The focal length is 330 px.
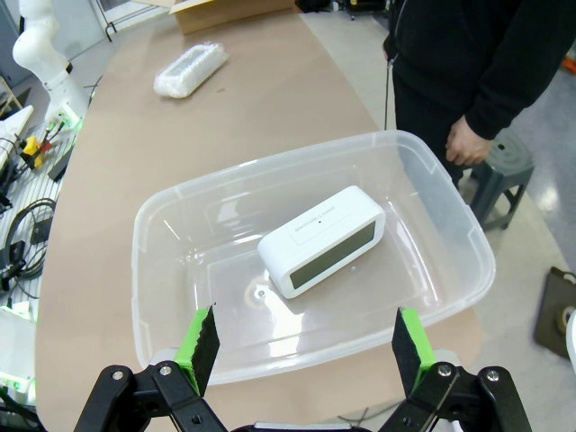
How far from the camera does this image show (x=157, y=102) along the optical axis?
0.631 m

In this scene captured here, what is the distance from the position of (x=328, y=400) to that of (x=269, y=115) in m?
0.448

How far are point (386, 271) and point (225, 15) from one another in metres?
0.836

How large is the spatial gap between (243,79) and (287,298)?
468 millimetres

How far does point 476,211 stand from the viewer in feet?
3.836

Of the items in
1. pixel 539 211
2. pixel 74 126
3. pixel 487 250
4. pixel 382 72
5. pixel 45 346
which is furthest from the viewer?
pixel 382 72

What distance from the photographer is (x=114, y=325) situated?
1.218ft

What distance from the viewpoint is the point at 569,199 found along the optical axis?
134.6 centimetres

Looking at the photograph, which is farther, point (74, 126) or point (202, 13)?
point (74, 126)

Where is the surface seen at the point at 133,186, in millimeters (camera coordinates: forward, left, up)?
(500, 257, 62)

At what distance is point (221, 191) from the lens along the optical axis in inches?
13.94

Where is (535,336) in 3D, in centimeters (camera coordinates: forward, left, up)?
(101.2, -102.1, -46.1)

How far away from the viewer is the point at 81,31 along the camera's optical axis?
111.64 inches

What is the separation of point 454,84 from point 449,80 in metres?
0.012

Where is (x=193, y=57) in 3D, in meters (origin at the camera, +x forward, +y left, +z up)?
(0.619, 0.202, 0.358)

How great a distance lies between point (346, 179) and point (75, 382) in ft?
1.444

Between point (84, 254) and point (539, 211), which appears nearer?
point (84, 254)

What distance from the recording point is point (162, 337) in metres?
0.303

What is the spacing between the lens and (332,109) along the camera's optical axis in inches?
21.07

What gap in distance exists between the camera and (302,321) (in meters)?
0.349

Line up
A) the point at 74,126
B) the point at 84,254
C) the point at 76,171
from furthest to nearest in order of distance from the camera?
1. the point at 74,126
2. the point at 76,171
3. the point at 84,254

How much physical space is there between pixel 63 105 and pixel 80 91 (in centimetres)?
8.2

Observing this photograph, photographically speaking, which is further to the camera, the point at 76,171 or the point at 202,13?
the point at 202,13
